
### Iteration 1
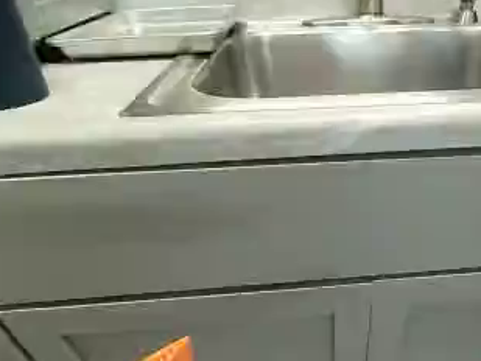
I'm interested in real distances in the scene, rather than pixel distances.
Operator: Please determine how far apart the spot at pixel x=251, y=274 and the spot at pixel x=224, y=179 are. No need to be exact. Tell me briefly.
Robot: Around 0.12 m, point to point.
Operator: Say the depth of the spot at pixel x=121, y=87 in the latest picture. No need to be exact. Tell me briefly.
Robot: Depth: 0.49 m.
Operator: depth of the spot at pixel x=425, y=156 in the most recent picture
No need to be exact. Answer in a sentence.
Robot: It's 0.35 m away.

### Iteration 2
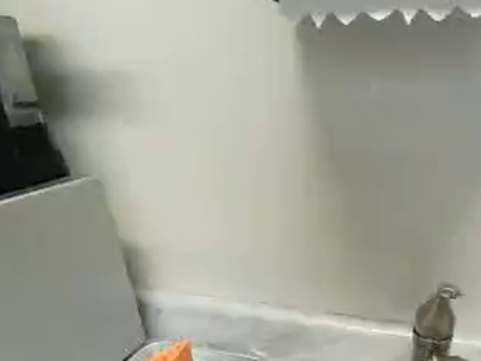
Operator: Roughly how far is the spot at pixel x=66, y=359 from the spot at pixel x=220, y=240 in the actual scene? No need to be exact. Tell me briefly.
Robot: Estimated: 0.27 m.
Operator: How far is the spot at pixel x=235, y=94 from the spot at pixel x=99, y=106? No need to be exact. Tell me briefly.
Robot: Just about 0.23 m.

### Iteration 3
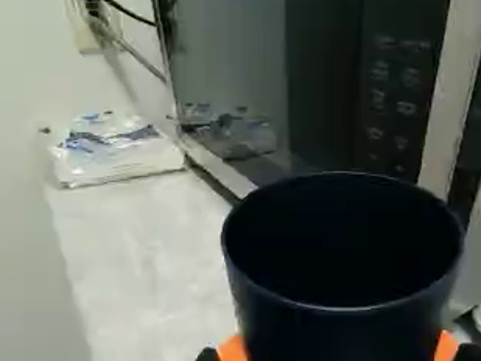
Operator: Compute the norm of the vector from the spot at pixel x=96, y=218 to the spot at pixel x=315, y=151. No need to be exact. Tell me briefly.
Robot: Estimated: 0.33 m.

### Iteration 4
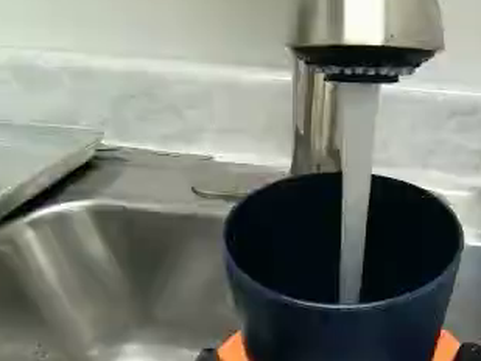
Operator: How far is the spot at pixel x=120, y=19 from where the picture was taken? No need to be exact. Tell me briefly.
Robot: Looks like 0.49 m.
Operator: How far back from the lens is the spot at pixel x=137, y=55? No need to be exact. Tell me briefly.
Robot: Roughly 0.50 m.

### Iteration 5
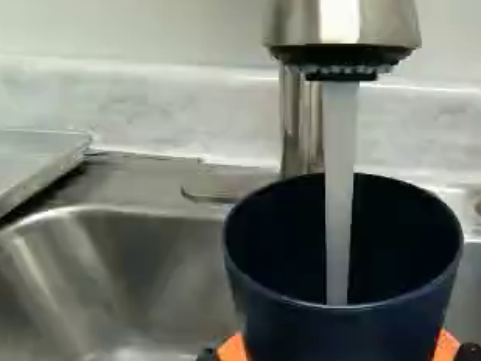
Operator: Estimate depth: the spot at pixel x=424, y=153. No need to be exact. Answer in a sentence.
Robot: It's about 0.40 m away.
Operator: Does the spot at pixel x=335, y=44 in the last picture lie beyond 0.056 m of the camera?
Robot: Yes
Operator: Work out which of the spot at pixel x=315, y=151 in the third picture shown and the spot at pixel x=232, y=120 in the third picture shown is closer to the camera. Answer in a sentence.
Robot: That's the spot at pixel x=315, y=151 in the third picture shown.
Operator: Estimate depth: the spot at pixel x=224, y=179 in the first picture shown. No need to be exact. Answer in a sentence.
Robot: I'd estimate 0.38 m.
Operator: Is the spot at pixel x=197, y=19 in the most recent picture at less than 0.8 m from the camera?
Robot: Yes
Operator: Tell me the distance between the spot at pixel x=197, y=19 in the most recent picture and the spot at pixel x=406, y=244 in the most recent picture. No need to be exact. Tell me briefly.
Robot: Estimated: 0.38 m.
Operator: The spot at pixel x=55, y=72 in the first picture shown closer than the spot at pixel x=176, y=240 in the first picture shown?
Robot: No
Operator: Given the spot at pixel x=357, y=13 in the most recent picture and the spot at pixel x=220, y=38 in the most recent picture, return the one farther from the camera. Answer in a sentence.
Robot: The spot at pixel x=220, y=38 in the most recent picture is the farther one.
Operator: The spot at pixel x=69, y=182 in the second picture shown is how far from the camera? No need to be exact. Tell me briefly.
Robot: 0.57 m, roughly.
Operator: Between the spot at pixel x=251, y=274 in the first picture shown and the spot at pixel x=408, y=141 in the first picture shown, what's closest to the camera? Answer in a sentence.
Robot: The spot at pixel x=408, y=141 in the first picture shown is nearer.
